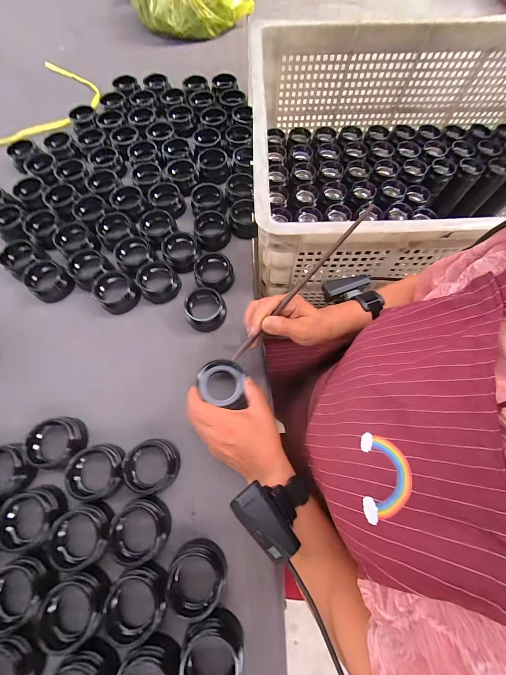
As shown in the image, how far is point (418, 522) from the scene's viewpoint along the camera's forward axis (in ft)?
0.58

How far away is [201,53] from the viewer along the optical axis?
80.5 cm

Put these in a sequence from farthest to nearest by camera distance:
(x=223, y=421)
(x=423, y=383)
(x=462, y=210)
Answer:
(x=462, y=210), (x=223, y=421), (x=423, y=383)

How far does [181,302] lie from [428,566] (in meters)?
0.43

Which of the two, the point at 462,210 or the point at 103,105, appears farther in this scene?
the point at 462,210

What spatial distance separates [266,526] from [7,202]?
71.5 cm

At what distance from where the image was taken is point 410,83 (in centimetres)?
62.8

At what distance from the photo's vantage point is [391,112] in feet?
2.26

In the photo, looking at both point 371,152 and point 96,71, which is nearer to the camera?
point 371,152

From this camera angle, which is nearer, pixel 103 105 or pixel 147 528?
pixel 147 528

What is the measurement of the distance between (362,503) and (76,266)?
52.7cm

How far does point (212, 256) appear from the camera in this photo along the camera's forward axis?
466mm

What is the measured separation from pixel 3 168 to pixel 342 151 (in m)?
0.82

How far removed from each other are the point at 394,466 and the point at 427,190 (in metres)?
0.73

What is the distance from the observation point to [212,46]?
0.80 m

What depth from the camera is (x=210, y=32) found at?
2.555ft

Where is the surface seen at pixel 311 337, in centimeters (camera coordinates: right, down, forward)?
(7.4, 0.0, 33.6)

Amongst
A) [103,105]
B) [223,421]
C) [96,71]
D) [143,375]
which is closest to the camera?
[223,421]

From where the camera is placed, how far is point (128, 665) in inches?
10.77

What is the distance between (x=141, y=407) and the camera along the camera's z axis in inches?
15.64

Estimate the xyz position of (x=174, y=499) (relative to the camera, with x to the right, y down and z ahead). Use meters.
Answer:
(-0.104, 0.214, 0.349)

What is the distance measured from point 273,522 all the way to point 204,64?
3.923 feet

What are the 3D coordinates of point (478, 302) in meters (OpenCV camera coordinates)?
(0.180, -0.028, 0.211)
